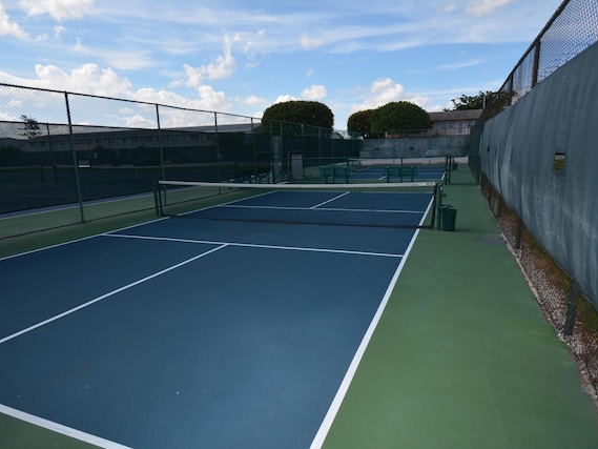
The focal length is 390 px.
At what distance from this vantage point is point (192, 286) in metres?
6.62

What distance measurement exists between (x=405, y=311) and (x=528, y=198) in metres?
2.39

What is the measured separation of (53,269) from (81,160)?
1644 cm

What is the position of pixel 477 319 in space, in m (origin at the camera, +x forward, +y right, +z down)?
(5.33, 2.40, 1.27)

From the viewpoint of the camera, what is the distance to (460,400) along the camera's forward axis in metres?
3.69

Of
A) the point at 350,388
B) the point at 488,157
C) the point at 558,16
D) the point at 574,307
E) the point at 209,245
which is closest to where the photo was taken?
the point at 350,388

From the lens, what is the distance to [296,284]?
6.66 metres

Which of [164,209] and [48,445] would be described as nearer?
[48,445]

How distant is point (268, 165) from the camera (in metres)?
23.0

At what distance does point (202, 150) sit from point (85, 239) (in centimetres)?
1262

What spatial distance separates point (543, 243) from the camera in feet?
16.3

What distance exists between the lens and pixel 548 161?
15.2 ft

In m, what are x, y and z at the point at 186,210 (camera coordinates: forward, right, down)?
(14.61, -4.27, -0.52)

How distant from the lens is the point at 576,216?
11.7 feet

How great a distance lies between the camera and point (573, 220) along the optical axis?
365 centimetres

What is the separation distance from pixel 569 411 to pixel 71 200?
1986cm

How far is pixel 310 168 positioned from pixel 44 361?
31.0 metres

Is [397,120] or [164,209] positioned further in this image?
[397,120]

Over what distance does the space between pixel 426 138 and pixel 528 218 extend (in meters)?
35.3

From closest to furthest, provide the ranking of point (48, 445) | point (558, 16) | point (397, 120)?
1. point (48, 445)
2. point (558, 16)
3. point (397, 120)

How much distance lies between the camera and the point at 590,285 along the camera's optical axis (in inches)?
129

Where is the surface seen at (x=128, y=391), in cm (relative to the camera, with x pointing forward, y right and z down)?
(382, -170, 166)

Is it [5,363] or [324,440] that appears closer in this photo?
[324,440]
